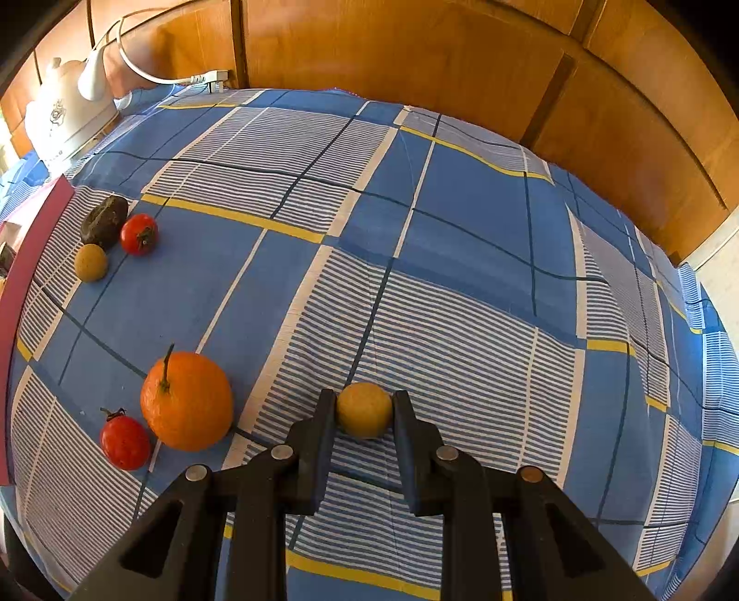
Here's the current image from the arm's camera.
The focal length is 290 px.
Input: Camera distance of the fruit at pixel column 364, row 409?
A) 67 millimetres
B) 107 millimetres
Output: B) 107 millimetres
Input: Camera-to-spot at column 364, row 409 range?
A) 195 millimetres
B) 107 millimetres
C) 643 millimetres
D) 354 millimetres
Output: B) 107 millimetres
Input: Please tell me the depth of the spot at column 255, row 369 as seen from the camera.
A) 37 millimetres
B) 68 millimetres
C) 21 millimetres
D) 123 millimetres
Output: D) 123 millimetres
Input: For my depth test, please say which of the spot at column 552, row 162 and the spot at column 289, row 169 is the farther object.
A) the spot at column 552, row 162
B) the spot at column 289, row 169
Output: A) the spot at column 552, row 162
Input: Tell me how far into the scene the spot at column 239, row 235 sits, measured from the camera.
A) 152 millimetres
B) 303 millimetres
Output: A) 152 millimetres
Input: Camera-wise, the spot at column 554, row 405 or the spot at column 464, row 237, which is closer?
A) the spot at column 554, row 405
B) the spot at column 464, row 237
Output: A) the spot at column 554, row 405
